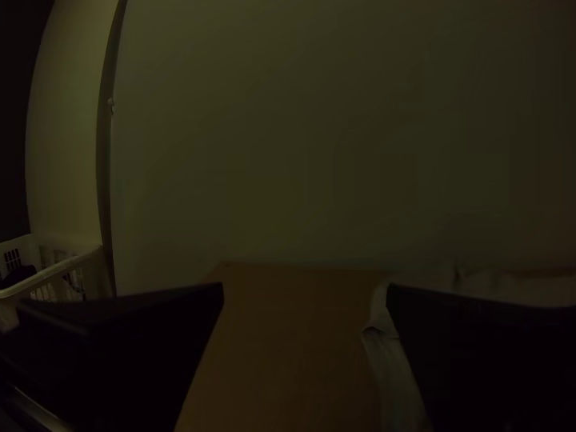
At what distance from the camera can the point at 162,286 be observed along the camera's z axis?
26.58 inches

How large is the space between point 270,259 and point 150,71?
55.6cm

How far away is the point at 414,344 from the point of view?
79 mm

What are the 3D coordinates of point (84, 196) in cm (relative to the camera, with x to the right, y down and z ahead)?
(-62.7, -6.2, 67.9)

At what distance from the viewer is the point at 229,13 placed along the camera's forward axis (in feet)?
1.671

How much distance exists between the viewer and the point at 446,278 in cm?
49.9

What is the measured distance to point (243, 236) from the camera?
2.011 feet

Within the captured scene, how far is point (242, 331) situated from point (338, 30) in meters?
0.595

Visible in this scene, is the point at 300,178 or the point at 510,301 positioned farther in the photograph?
the point at 300,178

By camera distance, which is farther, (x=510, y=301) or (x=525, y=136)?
(x=525, y=136)

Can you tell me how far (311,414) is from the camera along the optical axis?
0.659ft

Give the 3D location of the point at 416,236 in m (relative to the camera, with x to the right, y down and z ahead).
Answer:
(0.281, 0.045, 0.562)

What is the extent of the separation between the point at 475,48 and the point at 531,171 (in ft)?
1.093

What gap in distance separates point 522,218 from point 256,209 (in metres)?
0.655

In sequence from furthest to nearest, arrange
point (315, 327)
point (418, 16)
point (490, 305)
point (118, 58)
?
point (118, 58)
point (418, 16)
point (315, 327)
point (490, 305)

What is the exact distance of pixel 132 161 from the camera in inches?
24.36

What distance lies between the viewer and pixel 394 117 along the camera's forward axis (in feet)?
1.694

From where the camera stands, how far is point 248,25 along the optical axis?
0.511 m

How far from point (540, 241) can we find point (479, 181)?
0.915ft

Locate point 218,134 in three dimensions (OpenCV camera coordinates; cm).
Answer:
(-15.4, -17.8, 57.3)

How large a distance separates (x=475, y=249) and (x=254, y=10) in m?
0.761

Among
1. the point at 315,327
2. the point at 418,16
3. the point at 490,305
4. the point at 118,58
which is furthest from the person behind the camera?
the point at 118,58
